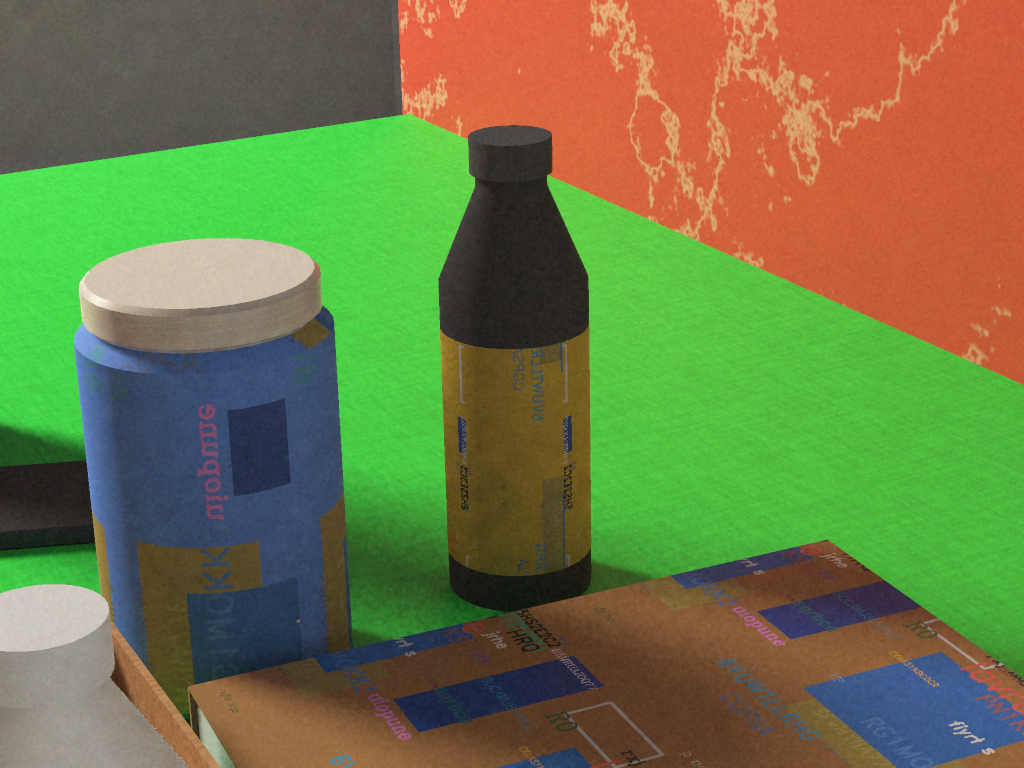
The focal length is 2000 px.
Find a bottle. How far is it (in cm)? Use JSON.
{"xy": [515, 384], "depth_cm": 71.9}
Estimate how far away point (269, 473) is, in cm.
65.0
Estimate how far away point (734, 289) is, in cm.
109.9
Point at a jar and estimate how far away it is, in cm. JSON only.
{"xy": [215, 457], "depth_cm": 64.2}
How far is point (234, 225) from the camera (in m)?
1.24
